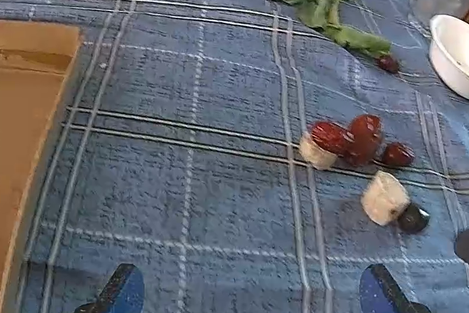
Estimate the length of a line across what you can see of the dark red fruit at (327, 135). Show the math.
Real span ≈ 2.9 cm
Edge pixels: (310, 128), (350, 145)
Apparent span = sqrt((350 - 310)^2 + (145 - 128)^2) = 43 px
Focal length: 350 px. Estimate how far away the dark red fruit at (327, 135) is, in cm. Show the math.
Depth = focal length * real span / apparent span = 350 * 2.9 / 43 = 23.6 cm
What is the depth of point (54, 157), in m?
0.190
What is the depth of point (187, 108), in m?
0.245
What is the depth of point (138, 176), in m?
0.203
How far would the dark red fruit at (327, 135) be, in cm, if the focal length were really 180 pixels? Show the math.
Depth = focal length * real span / apparent span = 180 * 2.9 / 43 = 12.1 cm
